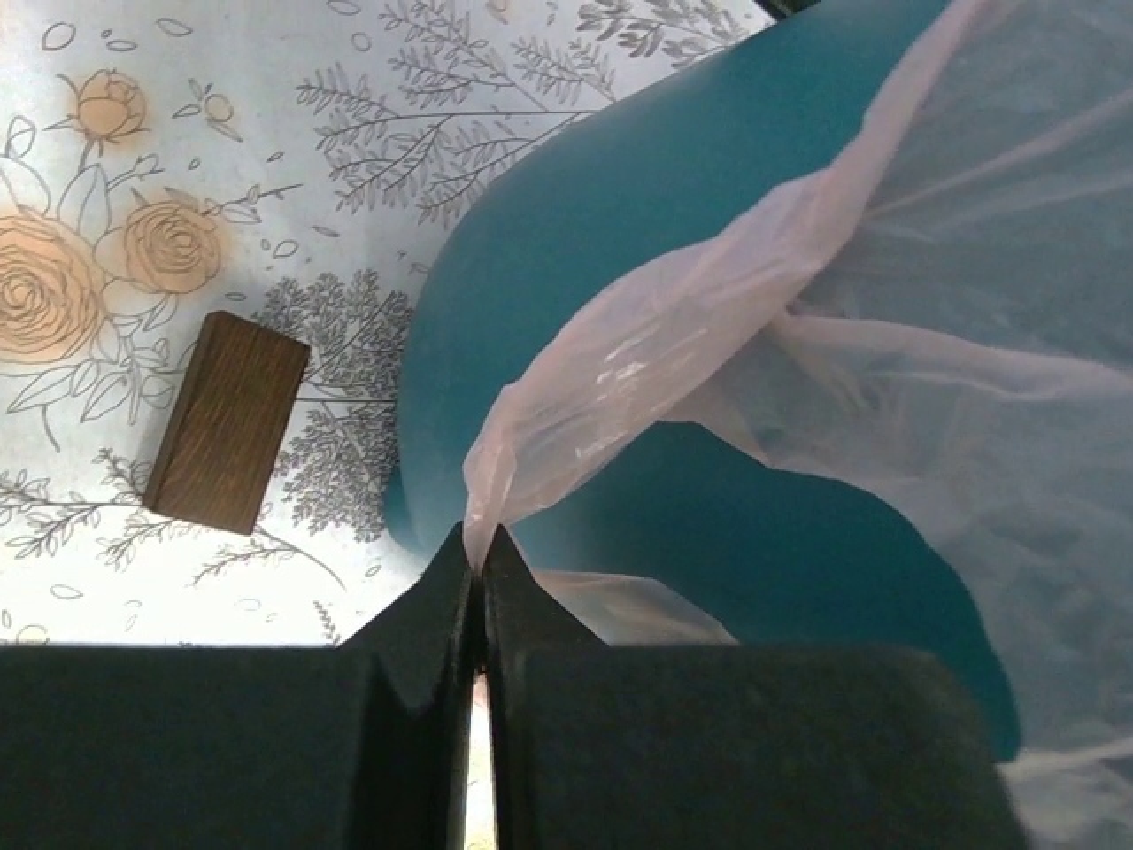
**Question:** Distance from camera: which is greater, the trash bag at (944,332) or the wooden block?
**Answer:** the wooden block

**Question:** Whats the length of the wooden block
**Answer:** ~58 millimetres

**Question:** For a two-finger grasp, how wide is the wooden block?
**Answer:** ~31 millimetres

